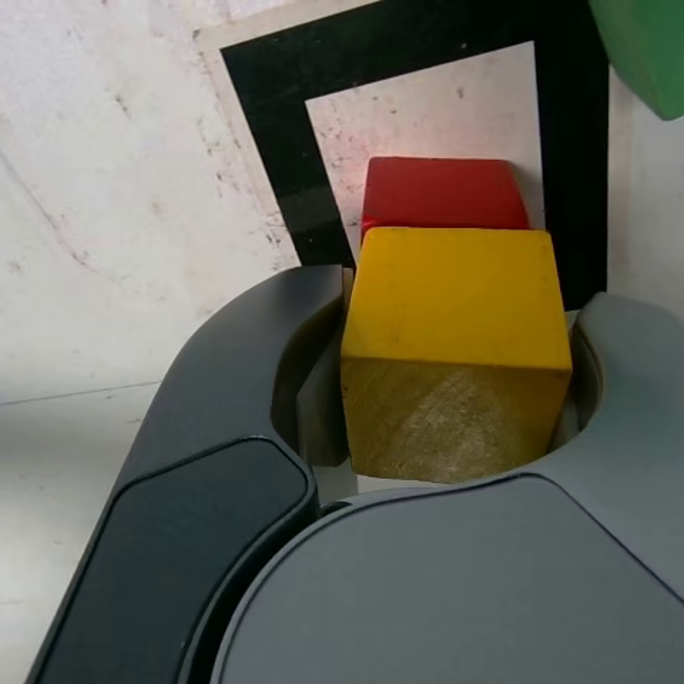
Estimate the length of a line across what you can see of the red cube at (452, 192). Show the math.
Physical size: about 4.0 cm
Endpoints: (364, 196), (519, 190)
Size in pixels = sqrt((519 - 364)^2 + (196 - 190)^2) = 155 px
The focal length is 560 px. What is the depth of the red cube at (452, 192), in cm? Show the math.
Distance = focal length * physical size / size in pixels = 560 * 4.0 / 155 = 14.5 cm
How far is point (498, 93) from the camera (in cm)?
14.7
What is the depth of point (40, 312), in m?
0.212
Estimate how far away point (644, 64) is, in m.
0.107
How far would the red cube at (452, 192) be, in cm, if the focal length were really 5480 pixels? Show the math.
Distance = focal length * physical size / size in pixels = 5480 * 4.0 / 155 = 141.4 cm
